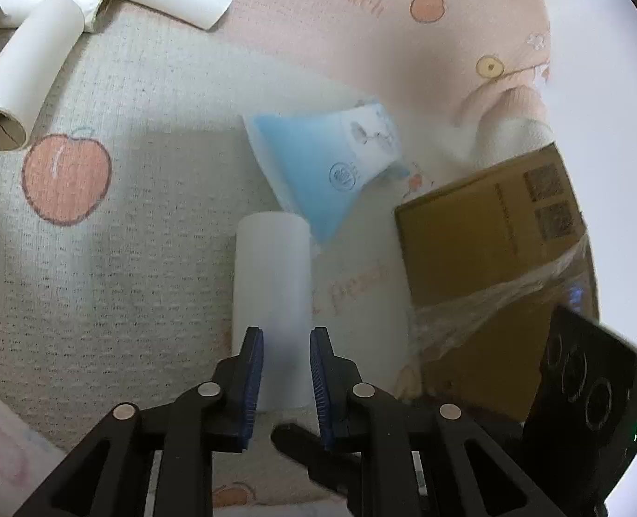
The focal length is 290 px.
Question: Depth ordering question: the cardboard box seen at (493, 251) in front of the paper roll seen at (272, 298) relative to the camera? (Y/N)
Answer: N.

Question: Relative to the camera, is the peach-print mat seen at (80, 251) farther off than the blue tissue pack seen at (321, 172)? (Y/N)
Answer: N.

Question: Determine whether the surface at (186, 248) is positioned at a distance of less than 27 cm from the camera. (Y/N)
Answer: Y.

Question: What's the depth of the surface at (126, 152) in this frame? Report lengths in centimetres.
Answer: Approximately 13.3 cm.

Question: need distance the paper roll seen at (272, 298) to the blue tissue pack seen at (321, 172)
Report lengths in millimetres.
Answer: Approximately 111 mm.

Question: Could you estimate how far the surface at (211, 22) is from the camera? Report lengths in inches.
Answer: Approximately 6.7 in.

